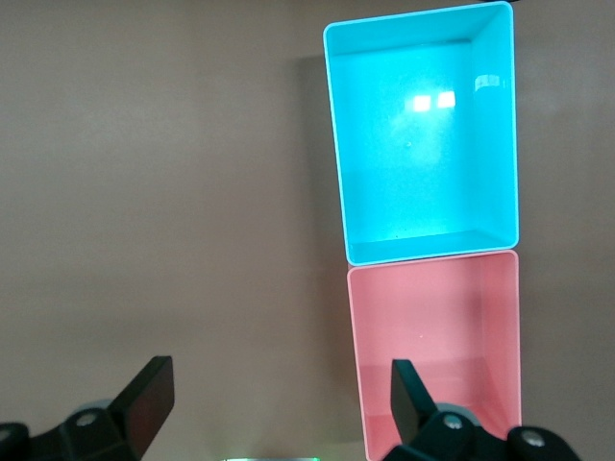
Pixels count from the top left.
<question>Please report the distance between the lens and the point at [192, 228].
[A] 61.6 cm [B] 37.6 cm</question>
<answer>A</answer>
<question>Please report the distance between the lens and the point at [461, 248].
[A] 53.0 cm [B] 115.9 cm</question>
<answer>A</answer>
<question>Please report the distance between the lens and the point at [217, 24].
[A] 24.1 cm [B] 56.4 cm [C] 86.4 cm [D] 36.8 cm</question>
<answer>B</answer>
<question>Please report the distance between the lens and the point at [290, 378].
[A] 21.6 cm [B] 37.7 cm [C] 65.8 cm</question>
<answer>C</answer>
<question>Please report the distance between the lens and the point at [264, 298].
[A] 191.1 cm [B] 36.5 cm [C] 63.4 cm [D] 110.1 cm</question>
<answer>C</answer>
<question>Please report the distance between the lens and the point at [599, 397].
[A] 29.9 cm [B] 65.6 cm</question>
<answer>B</answer>
